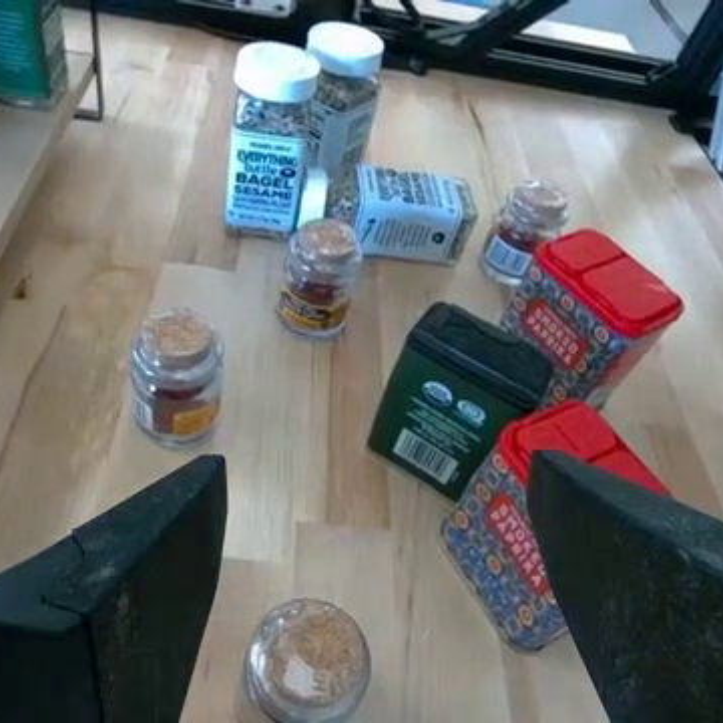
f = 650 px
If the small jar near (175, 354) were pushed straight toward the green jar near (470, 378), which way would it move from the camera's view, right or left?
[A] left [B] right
[B]
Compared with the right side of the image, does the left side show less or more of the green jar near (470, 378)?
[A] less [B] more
[A]
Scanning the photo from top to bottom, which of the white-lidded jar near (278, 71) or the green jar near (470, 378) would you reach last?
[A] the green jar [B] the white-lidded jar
[A]
